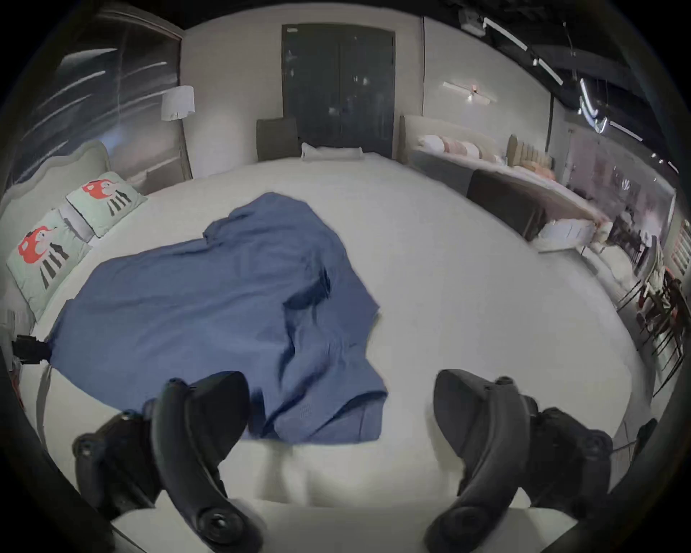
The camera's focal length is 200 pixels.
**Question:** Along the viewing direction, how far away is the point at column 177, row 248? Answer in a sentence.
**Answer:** The point at column 177, row 248 sits 288 mm from the camera.

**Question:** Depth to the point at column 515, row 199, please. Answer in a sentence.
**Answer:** The point at column 515, row 199 appears at a camera distance of 972 mm.

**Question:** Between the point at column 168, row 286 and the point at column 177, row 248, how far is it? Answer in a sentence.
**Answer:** Between the point at column 177, row 248 and the point at column 168, row 286, the distance is 111 mm.

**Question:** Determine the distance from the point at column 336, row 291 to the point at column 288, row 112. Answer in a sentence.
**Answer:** Going straight from the point at column 336, row 291 to the point at column 288, row 112 covers 2774 mm.

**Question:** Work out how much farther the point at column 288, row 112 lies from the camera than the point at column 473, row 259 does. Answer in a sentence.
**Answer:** Behind the point at column 473, row 259, at a greater camera distance, sits the point at column 288, row 112, by 1665 mm.

